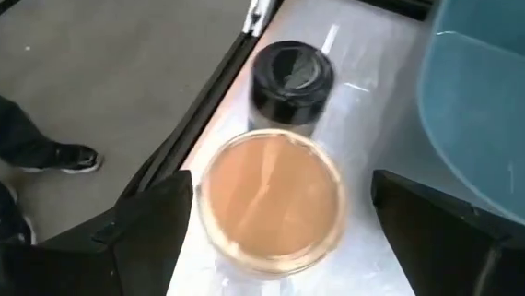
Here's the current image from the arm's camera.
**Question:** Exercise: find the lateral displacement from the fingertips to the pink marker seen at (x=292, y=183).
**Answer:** Not in frame.

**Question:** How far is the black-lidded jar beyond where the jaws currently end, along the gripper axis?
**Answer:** Approximately 5.3 centimetres.

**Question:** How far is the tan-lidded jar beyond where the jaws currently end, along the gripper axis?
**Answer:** Approximately 1.4 centimetres.

